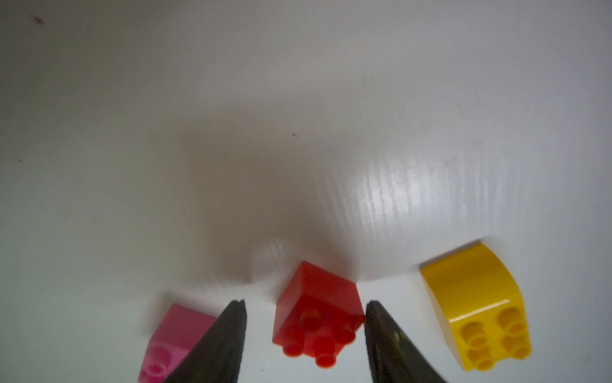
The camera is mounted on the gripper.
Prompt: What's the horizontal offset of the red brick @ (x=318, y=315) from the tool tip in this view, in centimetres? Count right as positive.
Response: +0.5

